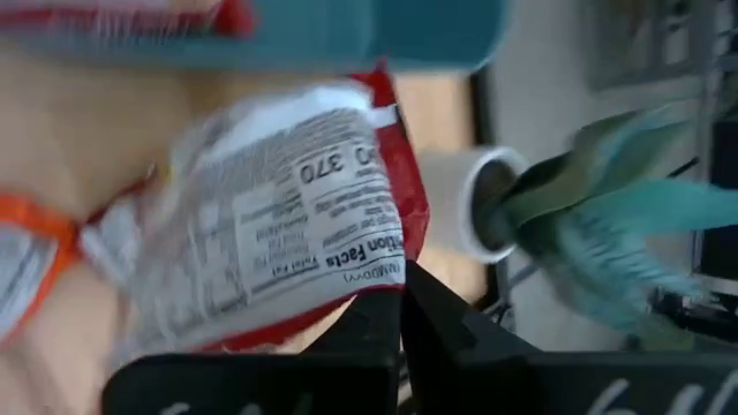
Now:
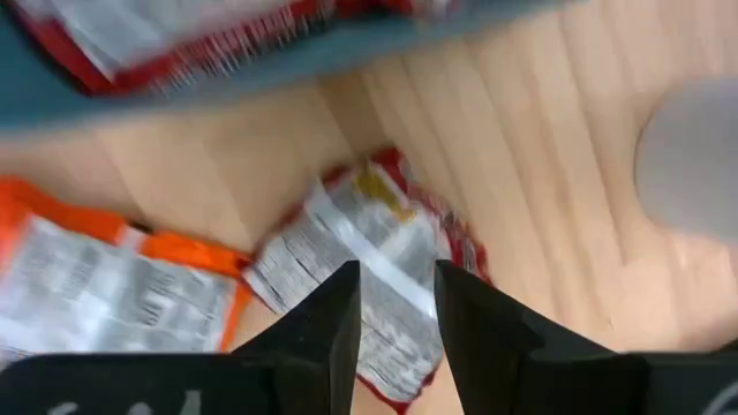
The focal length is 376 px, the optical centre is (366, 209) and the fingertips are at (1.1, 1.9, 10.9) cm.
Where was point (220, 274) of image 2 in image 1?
[44, 233]
